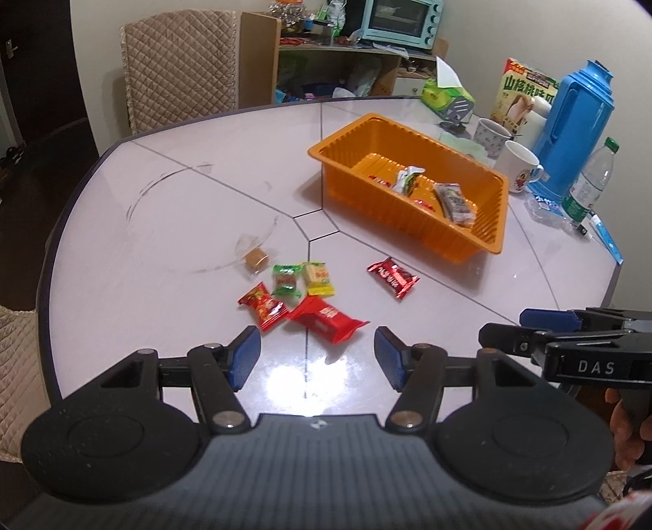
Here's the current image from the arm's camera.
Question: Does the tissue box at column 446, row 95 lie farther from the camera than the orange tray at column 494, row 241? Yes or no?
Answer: yes

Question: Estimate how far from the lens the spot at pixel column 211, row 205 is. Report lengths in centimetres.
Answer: That's 39.4 centimetres.

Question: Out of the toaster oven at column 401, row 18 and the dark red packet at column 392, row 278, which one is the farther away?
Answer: the toaster oven

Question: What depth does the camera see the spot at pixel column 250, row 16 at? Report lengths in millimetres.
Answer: Around 925 millimetres.

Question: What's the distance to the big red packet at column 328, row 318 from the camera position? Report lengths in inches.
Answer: Roughly 10.8 inches from the viewpoint.

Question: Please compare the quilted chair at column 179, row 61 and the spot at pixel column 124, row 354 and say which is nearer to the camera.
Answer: The spot at pixel column 124, row 354 is closer.

